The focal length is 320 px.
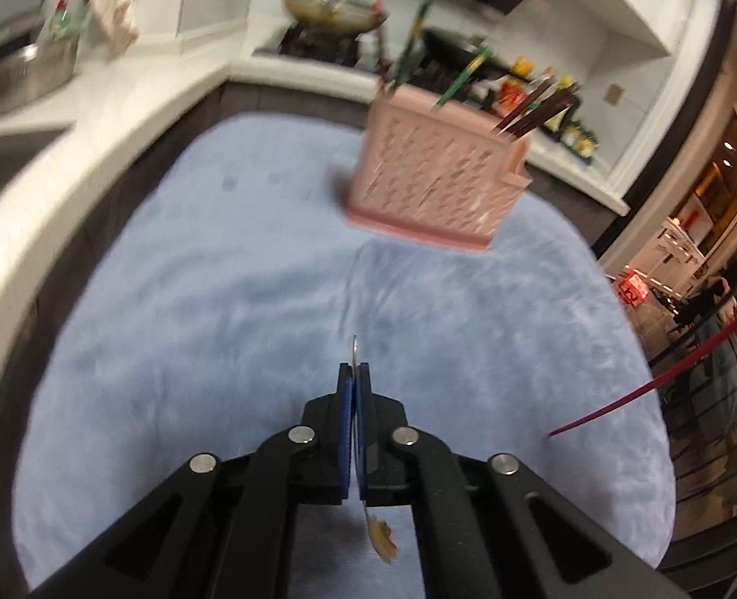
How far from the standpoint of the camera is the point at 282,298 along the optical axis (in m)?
0.248

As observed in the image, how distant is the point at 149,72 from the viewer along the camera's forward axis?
1.265 ft

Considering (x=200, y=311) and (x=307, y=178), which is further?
(x=307, y=178)

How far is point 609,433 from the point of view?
25.6 cm

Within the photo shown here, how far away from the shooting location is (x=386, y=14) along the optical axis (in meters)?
0.660

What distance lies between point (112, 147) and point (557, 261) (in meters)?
0.603

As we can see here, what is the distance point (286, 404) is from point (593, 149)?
1.382m

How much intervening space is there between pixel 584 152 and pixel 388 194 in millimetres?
1152

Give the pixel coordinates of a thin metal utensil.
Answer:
(354, 353)

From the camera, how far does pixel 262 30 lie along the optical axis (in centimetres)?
82.8

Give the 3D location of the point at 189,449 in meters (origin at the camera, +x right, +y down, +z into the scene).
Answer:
(-0.107, 0.092, 0.156)

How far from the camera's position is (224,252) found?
0.846ft

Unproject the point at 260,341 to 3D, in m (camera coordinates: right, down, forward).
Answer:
(-0.077, 0.030, 0.219)

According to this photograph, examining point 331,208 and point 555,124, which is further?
point 555,124

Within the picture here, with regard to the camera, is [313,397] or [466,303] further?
[466,303]

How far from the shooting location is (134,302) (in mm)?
201

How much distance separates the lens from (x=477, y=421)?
0.760ft

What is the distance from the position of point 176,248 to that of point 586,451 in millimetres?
435
